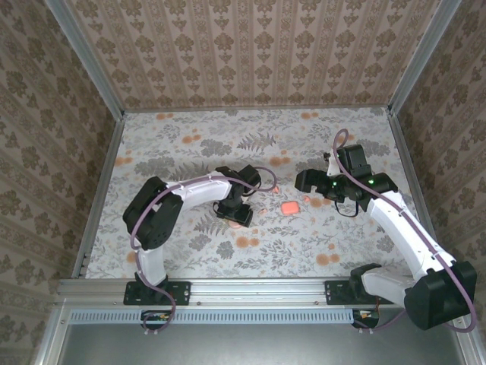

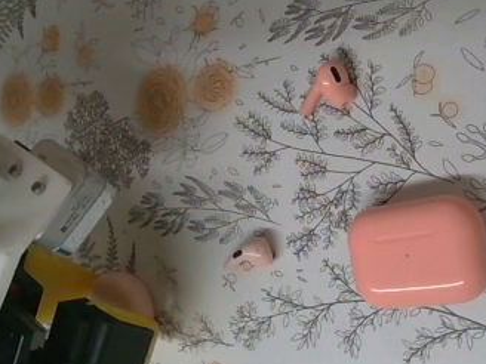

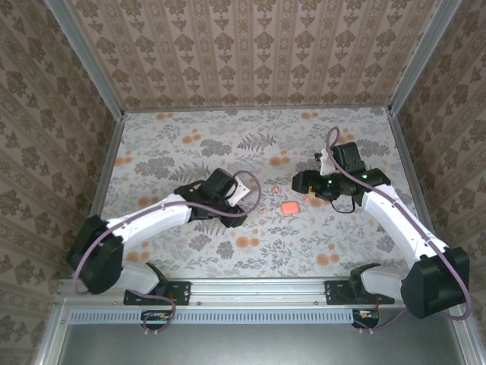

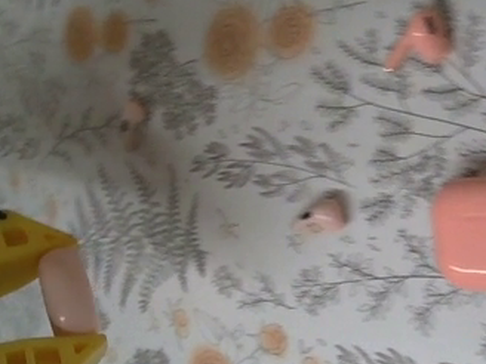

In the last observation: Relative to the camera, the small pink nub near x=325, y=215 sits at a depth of 0.27 m.
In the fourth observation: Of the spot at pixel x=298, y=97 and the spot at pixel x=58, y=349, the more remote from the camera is the spot at pixel x=298, y=97.
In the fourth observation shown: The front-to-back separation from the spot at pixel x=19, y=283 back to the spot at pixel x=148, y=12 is 0.09 m.
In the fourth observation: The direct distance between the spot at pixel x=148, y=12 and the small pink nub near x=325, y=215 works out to 0.18 m.
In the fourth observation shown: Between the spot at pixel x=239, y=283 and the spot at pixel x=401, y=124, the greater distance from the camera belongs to the spot at pixel x=239, y=283.
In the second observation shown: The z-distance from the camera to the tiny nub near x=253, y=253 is 0.29 m.
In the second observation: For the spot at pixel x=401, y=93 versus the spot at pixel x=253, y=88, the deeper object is the spot at pixel x=253, y=88.
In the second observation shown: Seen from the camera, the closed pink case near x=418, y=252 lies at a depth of 0.23 m.
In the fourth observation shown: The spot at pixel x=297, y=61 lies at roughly 0.29 m from the camera.
